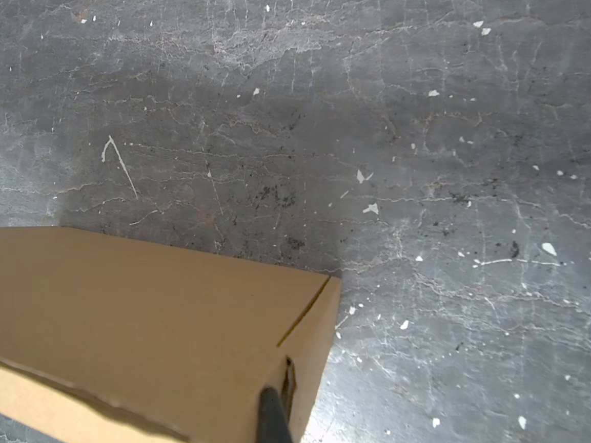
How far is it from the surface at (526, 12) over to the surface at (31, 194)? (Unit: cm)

46.1 cm

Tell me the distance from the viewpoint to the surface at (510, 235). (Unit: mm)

248 mm

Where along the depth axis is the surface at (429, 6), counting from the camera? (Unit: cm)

26.5 cm

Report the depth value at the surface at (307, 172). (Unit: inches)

10.9 in

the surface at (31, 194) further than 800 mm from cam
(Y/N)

N

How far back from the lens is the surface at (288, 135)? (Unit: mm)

282 mm

